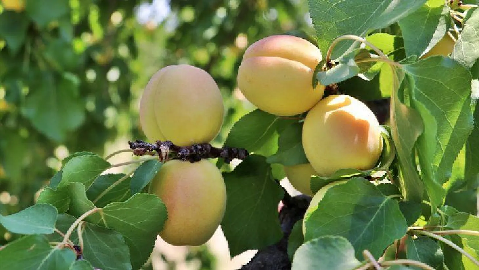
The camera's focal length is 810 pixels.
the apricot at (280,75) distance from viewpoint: 479 mm
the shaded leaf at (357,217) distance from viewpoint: 430 mm
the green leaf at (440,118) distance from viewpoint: 437 mm
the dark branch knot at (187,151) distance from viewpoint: 498 mm
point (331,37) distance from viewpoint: 462 mm
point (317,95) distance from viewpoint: 485 mm
